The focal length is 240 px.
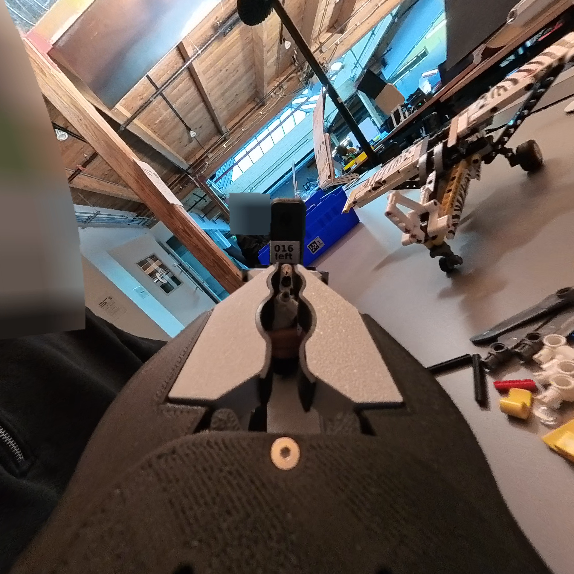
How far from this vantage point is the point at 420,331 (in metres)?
0.19

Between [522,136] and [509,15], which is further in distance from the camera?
[522,136]

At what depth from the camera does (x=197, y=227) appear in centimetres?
202.9

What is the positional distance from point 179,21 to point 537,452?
9.521ft

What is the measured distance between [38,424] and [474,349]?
0.34 m

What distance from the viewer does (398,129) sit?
7.341 ft

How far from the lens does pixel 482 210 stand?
27.3 centimetres

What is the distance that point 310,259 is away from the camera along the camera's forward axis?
2.078 feet

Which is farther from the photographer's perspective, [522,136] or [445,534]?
[522,136]

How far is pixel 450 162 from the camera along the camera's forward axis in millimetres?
239

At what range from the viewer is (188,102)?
13.901 feet

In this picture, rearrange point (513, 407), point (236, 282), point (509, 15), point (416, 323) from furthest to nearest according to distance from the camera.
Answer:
point (236, 282), point (509, 15), point (416, 323), point (513, 407)

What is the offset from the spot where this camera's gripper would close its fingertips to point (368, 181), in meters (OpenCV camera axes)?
(0.120, -0.140, 0.202)

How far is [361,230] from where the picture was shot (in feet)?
1.78

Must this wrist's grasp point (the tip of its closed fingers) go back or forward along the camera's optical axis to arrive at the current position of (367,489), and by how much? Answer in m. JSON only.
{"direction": "back", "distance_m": 0.108}

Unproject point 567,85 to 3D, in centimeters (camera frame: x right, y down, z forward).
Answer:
(46.3, -33.4, 39.8)

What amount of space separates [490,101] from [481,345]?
0.23 metres

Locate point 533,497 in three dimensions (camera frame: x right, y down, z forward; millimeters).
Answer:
(91, 78, 89)

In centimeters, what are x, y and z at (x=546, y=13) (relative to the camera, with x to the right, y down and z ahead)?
(29.5, -31.2, 27.5)

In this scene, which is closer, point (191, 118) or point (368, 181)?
point (368, 181)

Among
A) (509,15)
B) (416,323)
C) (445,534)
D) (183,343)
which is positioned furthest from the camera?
(509,15)

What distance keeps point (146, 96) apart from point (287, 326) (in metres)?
4.81

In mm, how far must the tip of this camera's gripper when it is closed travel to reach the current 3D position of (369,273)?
223

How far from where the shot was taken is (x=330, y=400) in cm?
6.8

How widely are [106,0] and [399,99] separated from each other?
253.0 centimetres

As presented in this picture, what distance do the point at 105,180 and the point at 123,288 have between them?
6.952 feet

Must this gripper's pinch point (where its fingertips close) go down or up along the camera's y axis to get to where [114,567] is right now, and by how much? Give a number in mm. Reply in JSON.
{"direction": "down", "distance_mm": 57}
